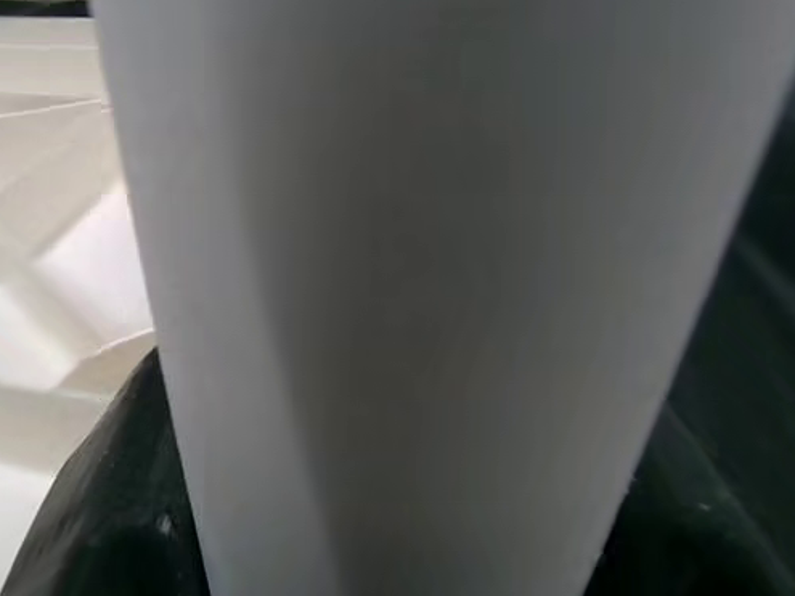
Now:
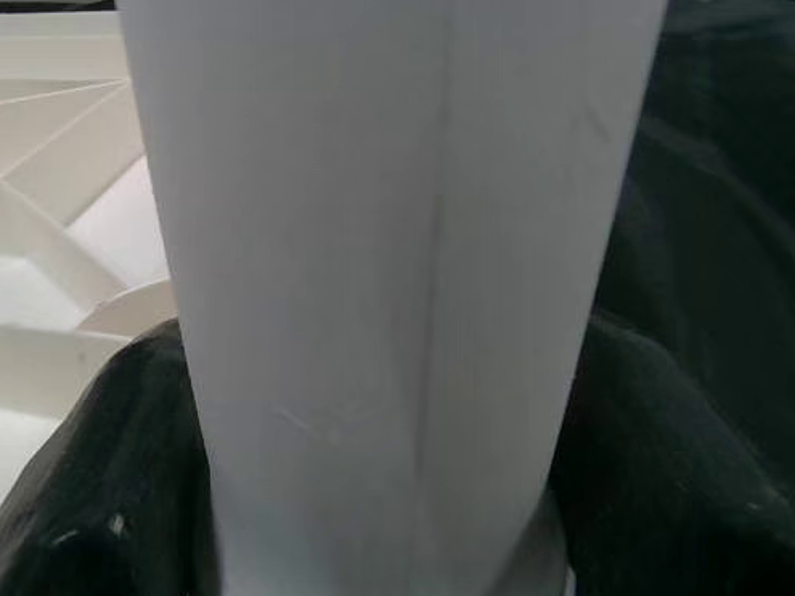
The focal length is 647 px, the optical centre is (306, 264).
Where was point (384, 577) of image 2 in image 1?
out of view
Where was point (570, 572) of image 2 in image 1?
out of view
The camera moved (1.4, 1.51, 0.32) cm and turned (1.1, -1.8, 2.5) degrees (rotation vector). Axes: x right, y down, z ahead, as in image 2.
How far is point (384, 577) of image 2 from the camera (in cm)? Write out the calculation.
Match in image 1: out of view, so can't triangulate
Estimated depth ≈ 6.1 cm
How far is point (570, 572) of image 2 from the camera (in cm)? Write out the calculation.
Match in image 1: out of view, so can't triangulate
Estimated depth ≈ 6.9 cm
